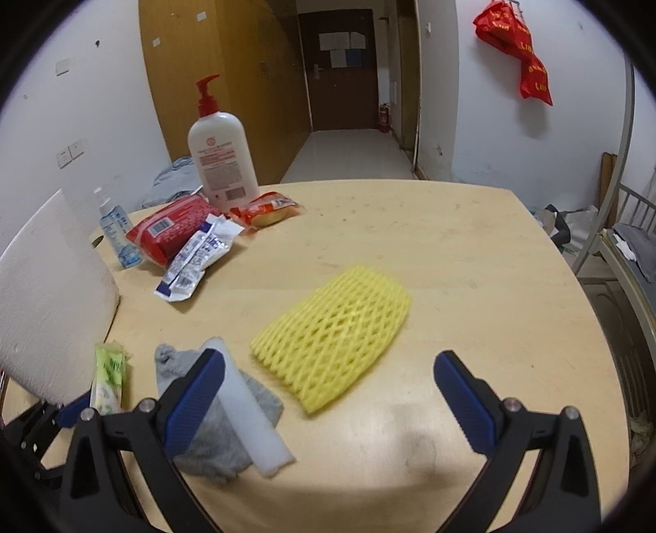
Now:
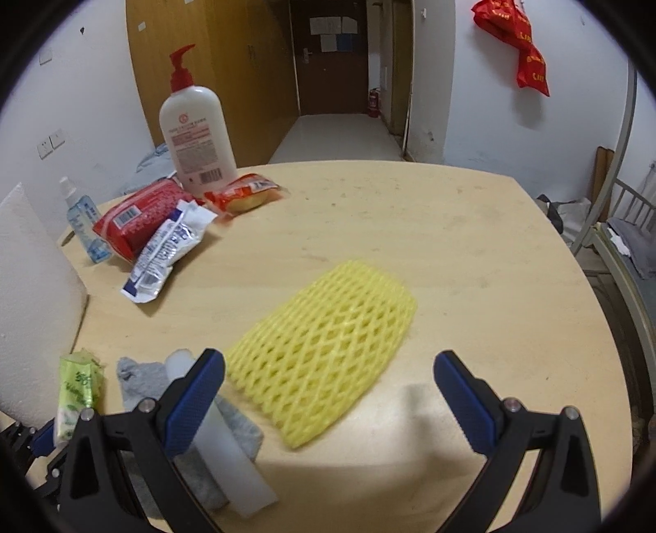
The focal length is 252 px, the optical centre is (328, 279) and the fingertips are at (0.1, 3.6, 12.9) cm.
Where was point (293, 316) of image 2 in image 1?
[311, 308]
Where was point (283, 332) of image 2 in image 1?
[303, 320]
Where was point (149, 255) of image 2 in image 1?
[182, 261]
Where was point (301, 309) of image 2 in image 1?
[318, 303]
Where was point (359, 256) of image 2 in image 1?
[366, 263]
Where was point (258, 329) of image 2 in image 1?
[283, 318]
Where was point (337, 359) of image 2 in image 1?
[345, 340]
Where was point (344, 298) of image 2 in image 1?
[352, 294]
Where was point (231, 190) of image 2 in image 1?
[255, 207]
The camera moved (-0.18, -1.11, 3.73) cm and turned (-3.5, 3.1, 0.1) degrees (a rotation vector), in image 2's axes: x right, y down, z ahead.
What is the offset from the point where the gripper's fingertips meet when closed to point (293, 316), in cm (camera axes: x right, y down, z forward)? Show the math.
Match in image 1: (311, 308)
Lens distortion: small
Corrected for the turn = (311, 308) rotated by (3.5, -3.1, -0.1) degrees = (297, 293)
Shift in y = 293 - 316 = -23 px
Pixels from centre = 293 - 279 = 14 px
Depth = (focal length * move down - pixels from centre * move ahead) / shift = (252 * (-1.11) - 14 * 3.73) / (-23) = (-279.72 - 52.22) / (-23) = -331.94 / (-23) = 14.4 cm
Right of the camera = (x - centre x) * depth / focal length = (293 - 328) * 14.4 / 252 = -2.0 cm
Down from the camera = (y - centre y) * depth / focal length = (316 - 279) * 14.4 / 252 = 2.1 cm
Offset = (right, down, depth) - fingertips = (-2.0, 2.1, 14.4) - (0.1, 3.6, 12.9) = (-2.1, -1.5, 1.5) cm
Between the fingers? no
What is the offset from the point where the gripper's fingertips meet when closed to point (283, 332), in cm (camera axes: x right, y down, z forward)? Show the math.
Match in image 1: (303, 320)
Lens distortion: small
Corrected for the turn = (303, 320) rotated by (3.5, -3.1, -0.1) degrees = (289, 305)
Shift in y = 305 - 332 = -27 px
Pixels from centre = 305 - 279 = 26 px
Depth = (focal length * move down - pixels from centre * move ahead) / shift = (252 * (-1.11) - 26 * 3.73) / (-27) = (-279.72 - 96.98) / (-27) = -376.7 / (-27) = 14.0 cm
Right of the camera = (x - centre x) * depth / focal length = (283 - 328) * 14.0 / 252 = -2.5 cm
Down from the camera = (y - centre y) * depth / focal length = (332 - 279) * 14.0 / 252 = 2.9 cm
Offset = (right, down, depth) - fingertips = (-2.5, 2.9, 14.0) - (0.1, 3.6, 12.9) = (-2.6, -0.7, 1.1) cm
Between the fingers? maybe
